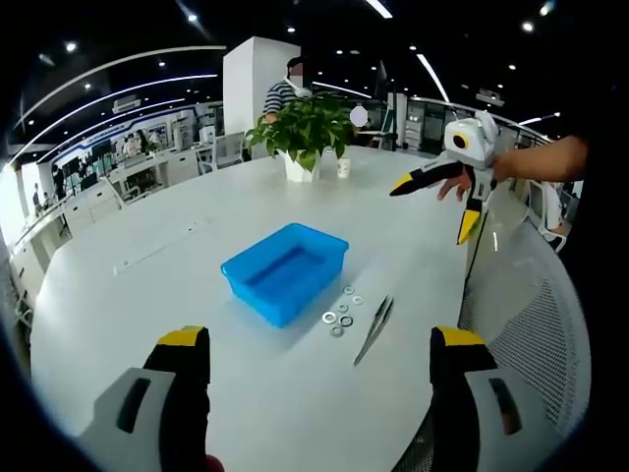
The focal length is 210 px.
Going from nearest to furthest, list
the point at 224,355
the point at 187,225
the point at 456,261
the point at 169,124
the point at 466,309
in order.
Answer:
the point at 224,355
the point at 466,309
the point at 456,261
the point at 187,225
the point at 169,124

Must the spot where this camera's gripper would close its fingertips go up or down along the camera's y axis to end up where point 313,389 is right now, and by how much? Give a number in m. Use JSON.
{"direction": "down", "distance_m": 0.108}

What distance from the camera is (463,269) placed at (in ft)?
1.109

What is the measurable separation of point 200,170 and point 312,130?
2297 mm

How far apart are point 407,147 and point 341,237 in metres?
5.411

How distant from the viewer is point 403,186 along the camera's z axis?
0.975 feet

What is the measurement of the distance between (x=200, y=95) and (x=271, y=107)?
4804mm

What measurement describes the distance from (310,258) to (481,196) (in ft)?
1.011

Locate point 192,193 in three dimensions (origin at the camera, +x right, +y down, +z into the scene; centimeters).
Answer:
(-51.3, -17.7, 72.0)

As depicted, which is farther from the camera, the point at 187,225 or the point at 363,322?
the point at 187,225

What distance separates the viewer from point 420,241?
0.427 metres

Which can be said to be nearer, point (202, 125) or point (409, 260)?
point (409, 260)

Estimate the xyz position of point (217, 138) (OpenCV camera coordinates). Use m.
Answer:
(-1.179, -1.155, 2.034)

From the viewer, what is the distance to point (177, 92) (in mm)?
3477

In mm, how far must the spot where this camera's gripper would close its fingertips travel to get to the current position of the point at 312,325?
154

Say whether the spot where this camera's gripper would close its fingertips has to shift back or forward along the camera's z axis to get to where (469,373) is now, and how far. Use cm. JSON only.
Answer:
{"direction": "back", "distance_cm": 6.2}

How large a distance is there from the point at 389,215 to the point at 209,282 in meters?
0.454

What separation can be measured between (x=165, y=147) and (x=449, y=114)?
6973mm

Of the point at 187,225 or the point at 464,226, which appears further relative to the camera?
the point at 187,225

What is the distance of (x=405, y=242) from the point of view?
424 millimetres

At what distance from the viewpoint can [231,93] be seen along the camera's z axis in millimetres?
2703

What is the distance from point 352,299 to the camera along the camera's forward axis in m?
0.296

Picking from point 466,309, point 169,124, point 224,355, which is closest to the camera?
point 224,355

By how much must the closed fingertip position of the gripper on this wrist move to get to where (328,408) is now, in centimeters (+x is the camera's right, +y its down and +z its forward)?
(0.7, 12.0, 4.6)

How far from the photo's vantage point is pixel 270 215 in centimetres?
53.0

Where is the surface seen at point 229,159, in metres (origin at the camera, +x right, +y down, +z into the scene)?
(-1.139, -0.987, 2.365)

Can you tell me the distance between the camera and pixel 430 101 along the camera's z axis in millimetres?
3835
